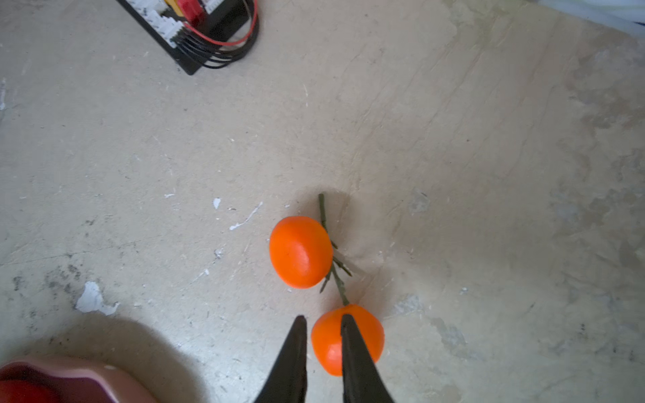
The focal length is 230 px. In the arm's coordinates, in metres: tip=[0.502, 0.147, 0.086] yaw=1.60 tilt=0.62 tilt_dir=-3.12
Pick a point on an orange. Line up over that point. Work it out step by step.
Orange: pixel (301, 251)
Going straight down, the gripper lands at: (322, 292)
Error right in the image ≈ -0.012 m
Error up in the image ≈ 0.029 m
Image right, in the arm's axes = (cos(yaw), sin(yaw)) = (cos(1.60), sin(1.60)) = (-0.029, 1.000)
Image up, in the arm's axes = (-sin(yaw), cos(yaw)) = (-1.000, -0.029)
Move = error right · image right + error up · image up = -0.012 · (-0.029, 1.000) + 0.029 · (-1.000, -0.029) = (-0.029, -0.013) m
Goal = tip + move = (0.502, 0.147) + (-0.029, -0.013) = (0.473, 0.134) m
Distance to move = √((-0.029)² + (-0.013)²) = 0.032 m
Already lined up (within 0.02 m)? 0.032 ≥ 0.02, so no
